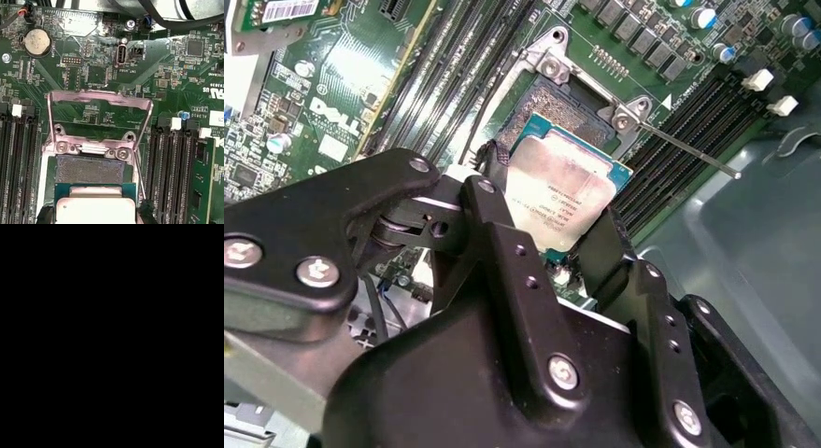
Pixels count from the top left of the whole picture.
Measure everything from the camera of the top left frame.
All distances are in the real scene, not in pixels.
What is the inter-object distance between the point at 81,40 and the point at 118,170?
106mm

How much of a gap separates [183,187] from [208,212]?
0.103 feet

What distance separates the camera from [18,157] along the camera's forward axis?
21.1 cm

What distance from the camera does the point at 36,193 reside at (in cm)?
21.4

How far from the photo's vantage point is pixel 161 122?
20.9 cm

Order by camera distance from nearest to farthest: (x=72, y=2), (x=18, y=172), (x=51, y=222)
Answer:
(x=51, y=222) < (x=18, y=172) < (x=72, y=2)

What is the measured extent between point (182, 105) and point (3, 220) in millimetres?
166

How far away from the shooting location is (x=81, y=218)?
14.8 centimetres

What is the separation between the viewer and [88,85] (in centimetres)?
21.9

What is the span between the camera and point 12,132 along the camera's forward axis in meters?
0.210

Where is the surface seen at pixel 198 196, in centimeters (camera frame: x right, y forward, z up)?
(6.0, 20.6, -5.9)

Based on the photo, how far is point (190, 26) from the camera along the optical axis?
0.217 metres

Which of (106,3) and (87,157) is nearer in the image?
(87,157)

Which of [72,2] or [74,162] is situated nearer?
[74,162]

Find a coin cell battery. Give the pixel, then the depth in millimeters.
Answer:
(38, 40), 210 millimeters

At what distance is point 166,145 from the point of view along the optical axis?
221 millimetres

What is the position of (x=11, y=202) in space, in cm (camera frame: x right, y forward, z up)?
(-7.8, 21.2, -7.0)

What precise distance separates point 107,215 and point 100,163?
66 millimetres
